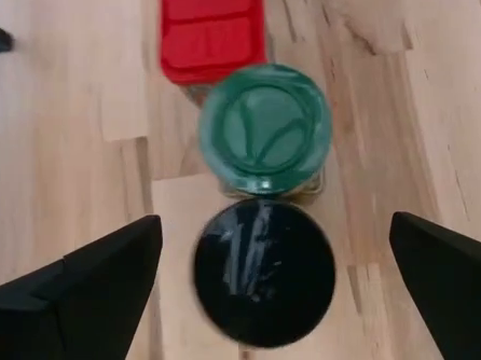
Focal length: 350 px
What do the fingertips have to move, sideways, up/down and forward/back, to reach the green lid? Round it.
Left by 1 cm, then up by 3 cm, then forward by 2 cm
